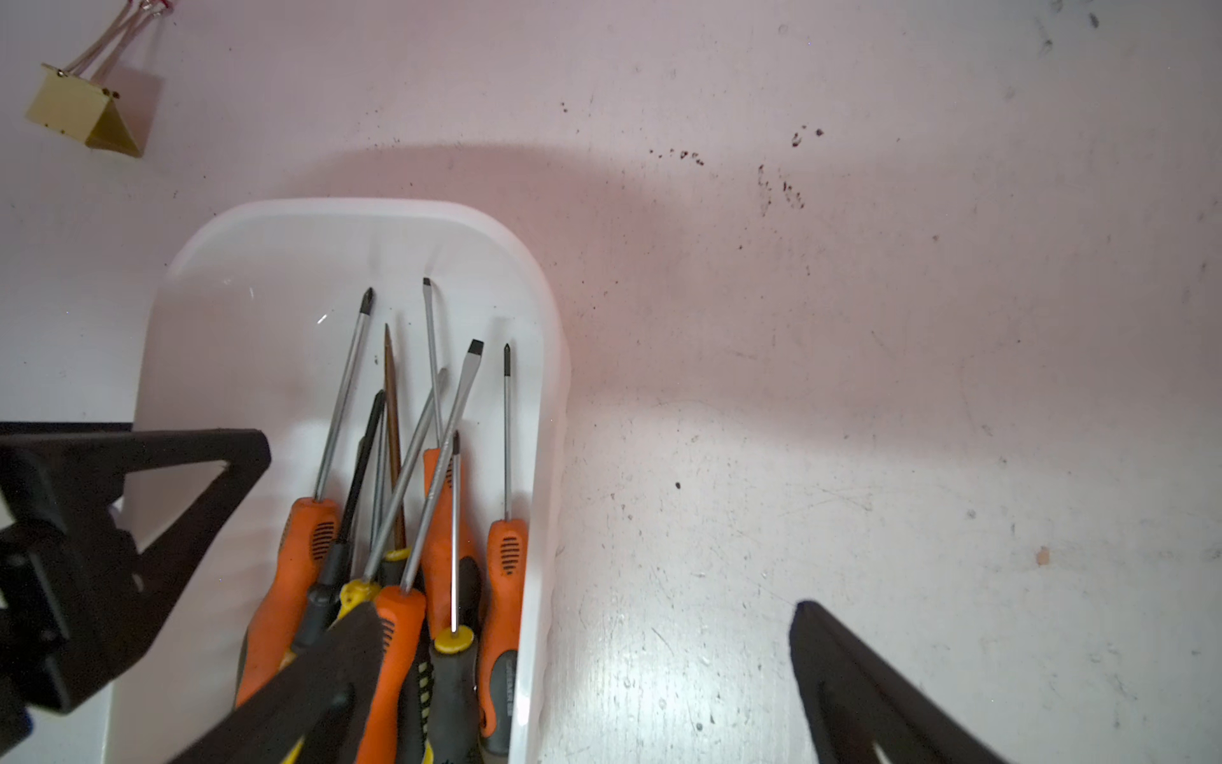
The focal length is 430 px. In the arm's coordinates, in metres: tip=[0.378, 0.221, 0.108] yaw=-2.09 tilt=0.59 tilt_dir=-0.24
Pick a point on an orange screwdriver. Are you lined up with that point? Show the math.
Orange screwdriver: pixel (311, 523)
Going straight down, the gripper lands at: (638, 528)
Error right in the picture ≈ -0.150 m
Error up in the picture ≈ -0.002 m
Picture right, in the arm's axes = (cos(yaw), sin(yaw)) = (cos(-2.09), sin(-2.09)) = (-0.496, -0.868)
Picture up, in the arm's axes = (-sin(yaw), cos(yaw)) = (0.868, -0.496)
Move = error right × picture right + error up × picture up = -0.150 × (-0.496, -0.868) + (-0.002) × (0.868, -0.496) = (0.073, 0.131) m
Goal = tip + move = (0.378, 0.221) + (0.073, 0.131) = (0.451, 0.352) m
Length of the move = √(0.073² + 0.131²) = 0.150 m
Lined up (within 0.02 m)? 0.150 ≥ 0.02, so no
